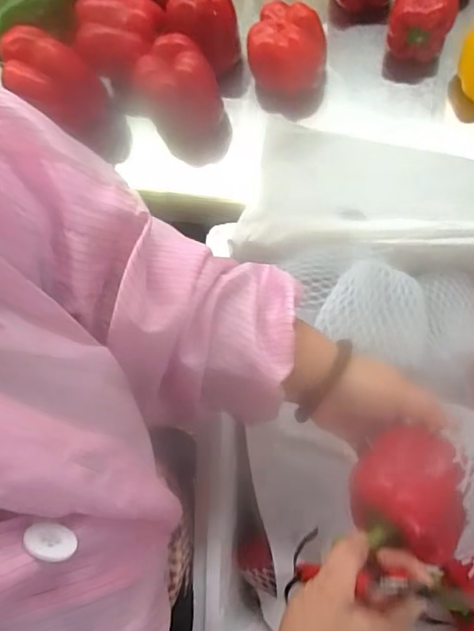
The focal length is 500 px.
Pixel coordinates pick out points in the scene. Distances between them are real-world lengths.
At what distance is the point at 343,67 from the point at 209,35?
0.542 feet

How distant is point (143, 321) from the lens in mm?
333

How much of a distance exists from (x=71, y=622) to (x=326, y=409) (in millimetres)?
228

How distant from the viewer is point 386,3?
634mm

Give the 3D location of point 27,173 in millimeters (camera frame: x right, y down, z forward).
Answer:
(-121, -83, 329)

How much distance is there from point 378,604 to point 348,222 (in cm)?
34.8

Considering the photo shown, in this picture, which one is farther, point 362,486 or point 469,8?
point 469,8

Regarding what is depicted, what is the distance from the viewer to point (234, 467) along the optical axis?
50.5 cm

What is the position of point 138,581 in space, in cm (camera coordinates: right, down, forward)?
(-4.8, 13.5, 24.8)

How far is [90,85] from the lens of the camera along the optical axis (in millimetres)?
621

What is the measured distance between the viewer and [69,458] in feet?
0.72

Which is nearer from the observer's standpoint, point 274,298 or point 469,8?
point 274,298

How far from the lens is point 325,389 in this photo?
377mm

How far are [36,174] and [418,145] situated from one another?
442 millimetres

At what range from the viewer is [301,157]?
24.05 inches

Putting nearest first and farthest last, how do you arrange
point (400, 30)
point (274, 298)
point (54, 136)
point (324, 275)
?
point (54, 136) < point (274, 298) < point (324, 275) < point (400, 30)

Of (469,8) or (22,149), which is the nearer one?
(22,149)

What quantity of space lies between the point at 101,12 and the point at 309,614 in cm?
65.7

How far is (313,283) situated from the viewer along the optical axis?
0.50 metres

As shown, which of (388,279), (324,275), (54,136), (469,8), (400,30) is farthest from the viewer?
(469,8)

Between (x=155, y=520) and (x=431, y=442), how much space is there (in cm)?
20.5

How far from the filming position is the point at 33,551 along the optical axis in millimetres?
196

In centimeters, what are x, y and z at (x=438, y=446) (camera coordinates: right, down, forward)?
(14.9, 9.7, 33.9)
